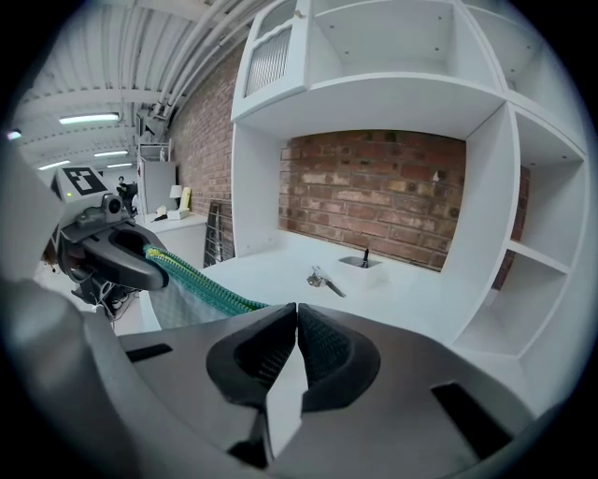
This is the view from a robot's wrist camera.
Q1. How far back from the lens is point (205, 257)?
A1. From the viewpoint of this photo, point (205, 257) is 1089 millimetres away.

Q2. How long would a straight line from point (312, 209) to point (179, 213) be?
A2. Taking depth into account, point (312, 209) and point (179, 213) are 1413 millimetres apart.

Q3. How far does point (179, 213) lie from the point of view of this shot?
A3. The picture puts point (179, 213) at a depth of 1201 millimetres.

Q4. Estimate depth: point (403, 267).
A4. In camera coordinates, point (403, 267) has a depth of 405 millimetres.

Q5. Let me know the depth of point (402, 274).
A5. The picture puts point (402, 274) at a depth of 409 millimetres.

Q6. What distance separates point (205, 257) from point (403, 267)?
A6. As the crow flies, point (205, 257) to point (403, 267) is 1350 millimetres.

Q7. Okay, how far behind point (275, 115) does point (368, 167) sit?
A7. The camera's distance to point (368, 167) is greater than its distance to point (275, 115) by 120 millimetres.

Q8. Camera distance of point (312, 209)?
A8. Point (312, 209) is at a depth of 649 millimetres.

